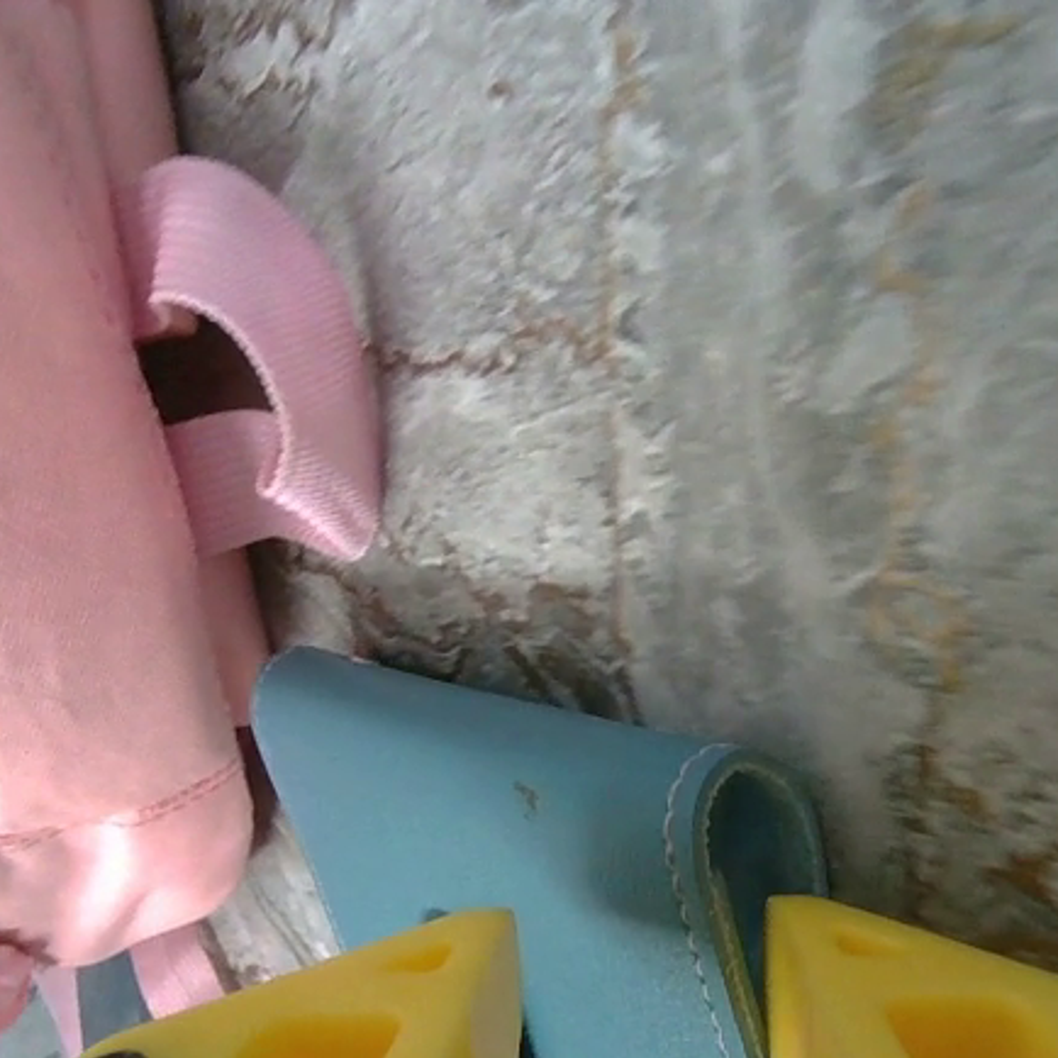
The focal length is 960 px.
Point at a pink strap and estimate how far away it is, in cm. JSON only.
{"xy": [293, 469], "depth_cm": 13.5}
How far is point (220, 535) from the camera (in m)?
0.17
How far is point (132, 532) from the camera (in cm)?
15.6
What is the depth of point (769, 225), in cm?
8.7
